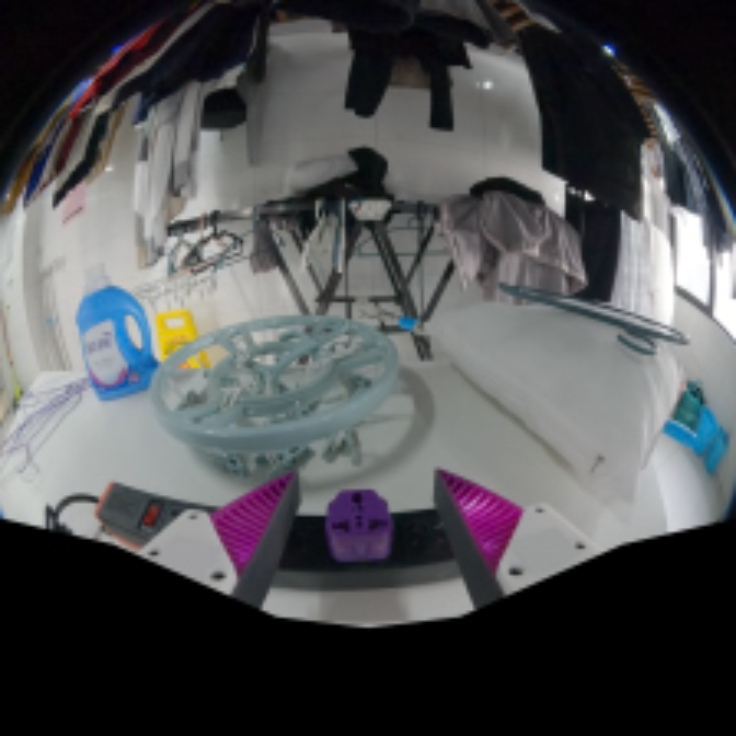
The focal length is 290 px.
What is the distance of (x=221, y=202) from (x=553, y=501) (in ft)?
5.361

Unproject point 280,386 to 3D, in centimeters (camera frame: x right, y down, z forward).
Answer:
(-12.0, 2.6, 38.1)

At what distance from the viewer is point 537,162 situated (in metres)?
1.163

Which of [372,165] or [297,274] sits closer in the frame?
[372,165]

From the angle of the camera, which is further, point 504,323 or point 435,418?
point 435,418

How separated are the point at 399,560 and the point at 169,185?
3.435 ft

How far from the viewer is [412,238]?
121.7 cm

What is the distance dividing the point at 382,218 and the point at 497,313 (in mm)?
668

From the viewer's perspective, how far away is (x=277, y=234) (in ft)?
3.220

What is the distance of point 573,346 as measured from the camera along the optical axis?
0.787ft

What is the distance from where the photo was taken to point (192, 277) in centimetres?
71.1

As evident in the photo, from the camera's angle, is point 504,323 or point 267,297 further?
point 267,297

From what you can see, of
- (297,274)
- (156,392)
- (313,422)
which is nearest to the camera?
(313,422)

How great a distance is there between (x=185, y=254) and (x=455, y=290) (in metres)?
1.279

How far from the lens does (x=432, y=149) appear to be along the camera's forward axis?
3.742 feet

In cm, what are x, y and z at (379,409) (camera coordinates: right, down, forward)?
(1.4, 5.4, 36.8)

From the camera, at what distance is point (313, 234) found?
79.5 cm

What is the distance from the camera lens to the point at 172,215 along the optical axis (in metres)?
0.660

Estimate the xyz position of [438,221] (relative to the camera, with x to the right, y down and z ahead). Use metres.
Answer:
(0.232, -0.480, 0.846)

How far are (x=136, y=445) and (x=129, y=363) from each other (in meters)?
0.169

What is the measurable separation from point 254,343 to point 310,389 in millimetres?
172

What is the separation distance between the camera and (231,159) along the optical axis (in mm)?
1016

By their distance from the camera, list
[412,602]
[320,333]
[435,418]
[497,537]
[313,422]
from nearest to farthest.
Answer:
[497,537] < [412,602] < [313,422] < [435,418] < [320,333]
